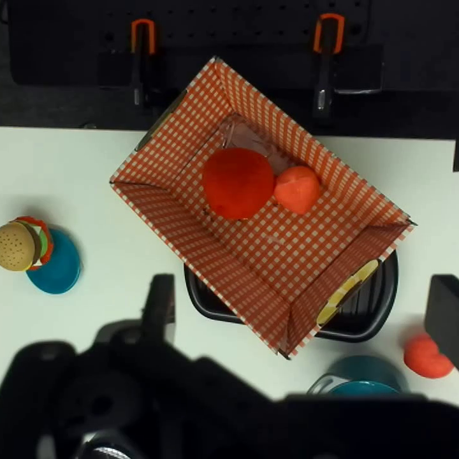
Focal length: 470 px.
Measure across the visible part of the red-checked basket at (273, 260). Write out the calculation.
Physical size ≈ 18.2 cm
Opposite edges: (199, 277), (314, 139)
Size in the image = √((314 - 199)² + (277 - 139)²) = 180 px
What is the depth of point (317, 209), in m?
0.548
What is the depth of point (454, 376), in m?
0.566
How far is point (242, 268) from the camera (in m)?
0.557
